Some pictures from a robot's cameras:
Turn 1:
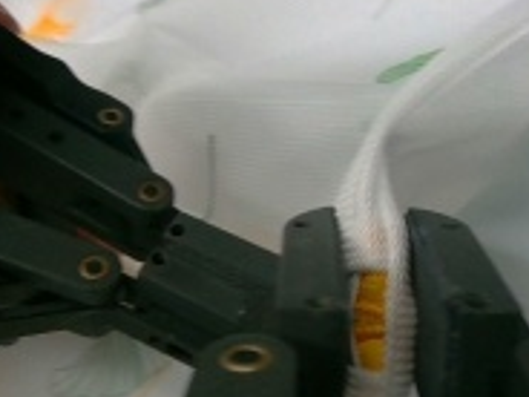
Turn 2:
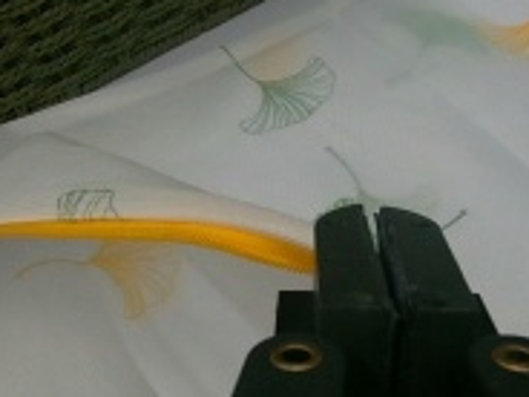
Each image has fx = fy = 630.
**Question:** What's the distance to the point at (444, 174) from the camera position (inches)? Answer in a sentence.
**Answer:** The range from the camera to the point at (444, 174) is 9.8 inches.

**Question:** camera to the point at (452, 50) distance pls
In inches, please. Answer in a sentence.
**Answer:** The z-distance from the camera to the point at (452, 50) is 11.6 inches.

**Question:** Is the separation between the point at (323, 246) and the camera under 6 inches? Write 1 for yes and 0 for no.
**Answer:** 1

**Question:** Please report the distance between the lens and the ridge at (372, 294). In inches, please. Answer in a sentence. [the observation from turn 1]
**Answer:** Measured from the camera, the ridge at (372, 294) is 3.6 inches away.

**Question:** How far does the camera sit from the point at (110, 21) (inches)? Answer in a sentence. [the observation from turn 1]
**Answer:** The point at (110, 21) has a depth from the camera of 12.3 inches.

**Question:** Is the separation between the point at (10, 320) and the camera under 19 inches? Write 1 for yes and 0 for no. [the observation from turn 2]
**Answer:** 1

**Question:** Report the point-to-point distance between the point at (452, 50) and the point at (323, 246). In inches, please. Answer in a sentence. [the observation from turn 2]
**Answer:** The vector from the point at (452, 50) to the point at (323, 246) has a length of 8.9 inches.

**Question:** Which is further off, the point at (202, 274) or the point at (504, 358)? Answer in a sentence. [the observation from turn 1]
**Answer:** Given the point at (202, 274) and the point at (504, 358), the farther one from the lens is the point at (202, 274).

